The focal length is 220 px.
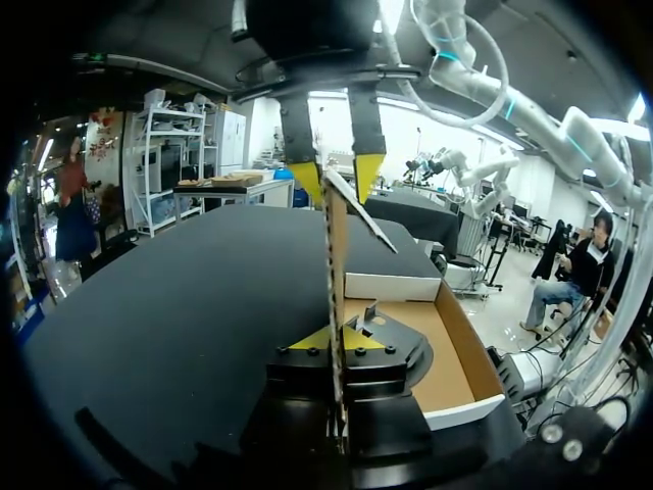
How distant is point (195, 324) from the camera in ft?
0.691

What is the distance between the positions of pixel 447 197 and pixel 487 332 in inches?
112.25

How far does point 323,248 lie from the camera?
0.463 meters

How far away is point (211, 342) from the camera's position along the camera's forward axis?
19.3 centimetres

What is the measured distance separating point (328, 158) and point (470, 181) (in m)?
3.773

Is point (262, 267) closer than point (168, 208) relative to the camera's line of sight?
Yes

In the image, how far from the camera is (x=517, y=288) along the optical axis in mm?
1902

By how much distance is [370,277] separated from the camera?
11.67 inches

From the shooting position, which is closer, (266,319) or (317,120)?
(266,319)

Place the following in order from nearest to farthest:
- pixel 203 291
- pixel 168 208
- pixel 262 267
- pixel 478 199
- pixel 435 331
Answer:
pixel 435 331
pixel 203 291
pixel 262 267
pixel 478 199
pixel 168 208

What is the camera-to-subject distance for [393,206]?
114.7 centimetres

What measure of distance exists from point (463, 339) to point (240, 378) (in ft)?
0.798

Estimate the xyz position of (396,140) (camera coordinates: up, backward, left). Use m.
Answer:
(2.447, -4.097, -1.314)

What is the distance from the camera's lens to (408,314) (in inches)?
10.93

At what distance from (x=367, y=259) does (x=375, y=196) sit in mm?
910

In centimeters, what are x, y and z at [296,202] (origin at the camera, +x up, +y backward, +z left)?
(100.2, -417.6, 79.3)

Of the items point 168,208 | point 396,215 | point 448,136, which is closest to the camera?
point 396,215

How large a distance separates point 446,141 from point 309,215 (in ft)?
15.737

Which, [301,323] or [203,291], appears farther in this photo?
[203,291]

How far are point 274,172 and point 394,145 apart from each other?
10.966 ft

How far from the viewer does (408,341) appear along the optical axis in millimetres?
220

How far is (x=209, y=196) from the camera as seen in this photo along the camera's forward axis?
4.300 feet

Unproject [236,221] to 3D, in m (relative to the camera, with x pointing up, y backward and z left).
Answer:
(0.093, -0.582, 0.294)
